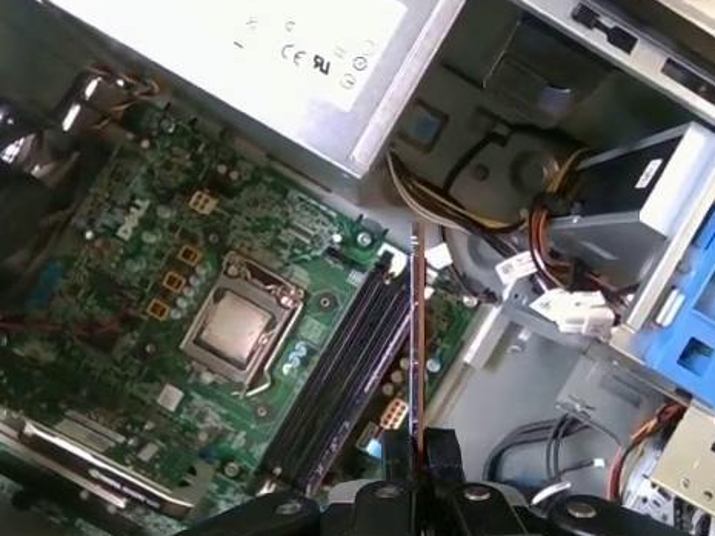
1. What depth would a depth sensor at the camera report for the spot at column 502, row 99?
21.8 cm.
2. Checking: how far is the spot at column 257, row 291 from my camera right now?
35.4 cm.
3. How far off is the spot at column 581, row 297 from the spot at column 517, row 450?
16.9 cm.
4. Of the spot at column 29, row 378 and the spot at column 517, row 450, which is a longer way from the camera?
The spot at column 517, row 450.
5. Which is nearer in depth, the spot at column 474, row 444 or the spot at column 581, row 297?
The spot at column 581, row 297.
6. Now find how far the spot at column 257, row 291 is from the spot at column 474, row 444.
16.6 cm.
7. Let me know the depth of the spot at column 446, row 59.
34.5 cm.
